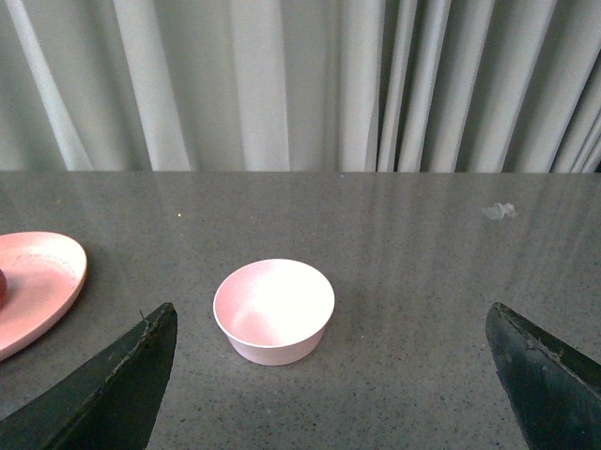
Where in the image can you see the bowl?

column 273, row 310

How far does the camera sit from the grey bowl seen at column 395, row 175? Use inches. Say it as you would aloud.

Not in view.

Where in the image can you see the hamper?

Not in this picture.

